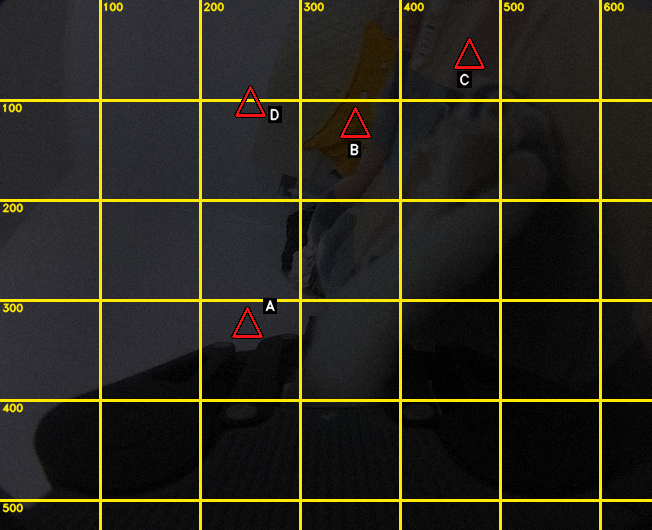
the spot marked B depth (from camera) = 3.7ft
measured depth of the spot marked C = 1.6ft
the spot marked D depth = 4.5ft
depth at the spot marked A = 4.8ft
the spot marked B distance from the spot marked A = 3.5ft
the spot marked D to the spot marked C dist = 3.9ft
